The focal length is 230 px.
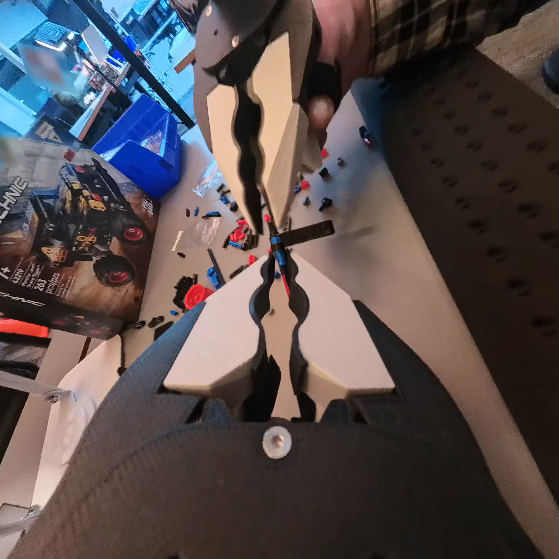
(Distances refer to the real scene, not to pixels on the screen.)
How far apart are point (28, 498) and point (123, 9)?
615.5 cm

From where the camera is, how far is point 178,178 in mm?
463

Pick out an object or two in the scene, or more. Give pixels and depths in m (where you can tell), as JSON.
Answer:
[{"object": "blue bush", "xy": [282, 260], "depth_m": 0.129}, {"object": "black perforated mat", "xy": [484, 211], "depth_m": 0.148}, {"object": "short black beam", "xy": [305, 234], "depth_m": 0.141}, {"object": "thin red axle", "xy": [286, 286]}]

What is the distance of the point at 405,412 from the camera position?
58mm

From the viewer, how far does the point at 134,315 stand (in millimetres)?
340

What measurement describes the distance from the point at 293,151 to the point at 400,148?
0.433ft

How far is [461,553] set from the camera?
36mm

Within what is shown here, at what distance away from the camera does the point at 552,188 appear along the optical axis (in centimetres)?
13.4

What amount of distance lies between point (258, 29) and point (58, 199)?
1.056 feet

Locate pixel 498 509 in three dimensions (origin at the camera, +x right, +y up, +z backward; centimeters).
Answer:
(4.1, -4.3, -4.3)

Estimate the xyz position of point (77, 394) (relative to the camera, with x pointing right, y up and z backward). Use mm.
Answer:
(-293, -166, -340)

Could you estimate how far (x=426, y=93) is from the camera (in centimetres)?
21.0

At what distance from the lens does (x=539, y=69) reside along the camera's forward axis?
0.871 metres

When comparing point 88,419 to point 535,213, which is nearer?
point 535,213

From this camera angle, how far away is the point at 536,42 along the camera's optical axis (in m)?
0.919

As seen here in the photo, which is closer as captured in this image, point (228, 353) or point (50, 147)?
point (228, 353)

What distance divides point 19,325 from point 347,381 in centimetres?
298.1

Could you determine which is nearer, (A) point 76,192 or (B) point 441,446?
(B) point 441,446
